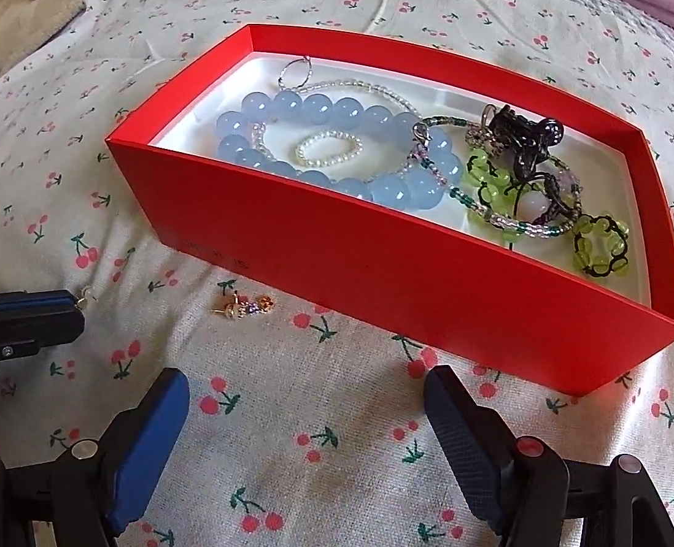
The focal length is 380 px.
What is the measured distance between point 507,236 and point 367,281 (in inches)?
1.71

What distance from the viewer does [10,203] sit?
6.13 inches

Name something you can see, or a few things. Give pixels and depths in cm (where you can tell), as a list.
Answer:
- tiny white bead ring (328,149)
- big red box (397,283): 10.2 cm
- bed (317,461): 10.6 cm
- dark clip (526,136): 11.0 cm
- gold stud earring (244,306): 13.2 cm

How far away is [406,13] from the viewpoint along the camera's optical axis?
24.5 centimetres

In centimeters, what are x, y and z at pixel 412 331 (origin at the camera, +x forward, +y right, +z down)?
(12.0, 2.5, 1.9)

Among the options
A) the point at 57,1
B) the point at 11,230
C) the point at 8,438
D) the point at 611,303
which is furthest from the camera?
the point at 57,1

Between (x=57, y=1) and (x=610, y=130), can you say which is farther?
(x=57, y=1)

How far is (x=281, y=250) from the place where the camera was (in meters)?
0.113

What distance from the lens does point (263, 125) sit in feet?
0.417

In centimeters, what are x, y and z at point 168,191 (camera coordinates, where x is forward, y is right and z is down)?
(11.1, -5.4, -2.7)

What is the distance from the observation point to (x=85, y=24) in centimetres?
32.2

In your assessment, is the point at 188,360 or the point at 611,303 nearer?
the point at 611,303

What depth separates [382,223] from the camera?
85 millimetres

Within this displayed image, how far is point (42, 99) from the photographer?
226 millimetres

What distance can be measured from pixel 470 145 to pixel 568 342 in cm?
7.2

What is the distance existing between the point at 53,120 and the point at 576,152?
311mm

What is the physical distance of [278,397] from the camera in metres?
0.116

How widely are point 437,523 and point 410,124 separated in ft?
0.420
